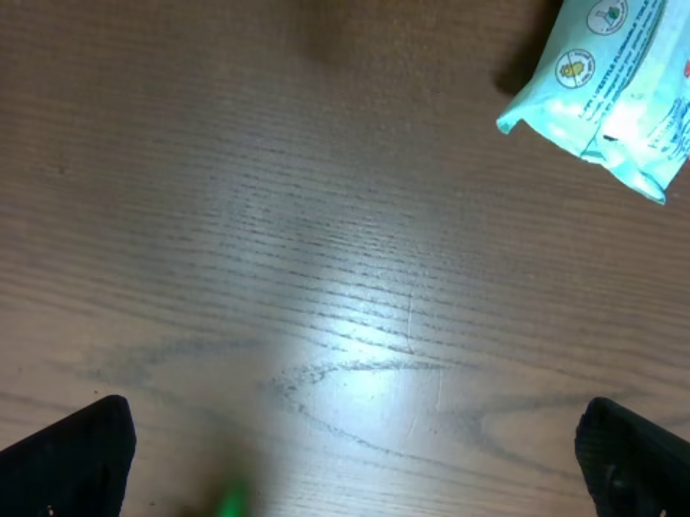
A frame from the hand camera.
Given the spot at pixel (180, 62) and the spot at pixel (417, 494), the farther one from the lens is the spot at pixel (417, 494).
From the lens, the spot at pixel (97, 428) is about 9 cm away.
Depth-wise, the spot at pixel (684, 430) exceeds the spot at pixel (65, 474) by 20 cm.
The z-distance from the camera to the spot at pixel (247, 38) is 19 cm.
From the lens, the spot at pixel (242, 56) is about 20 cm away.
The segment joining the spot at pixel (684, 430) and the spot at pixel (247, 38) has a length of 32 cm.
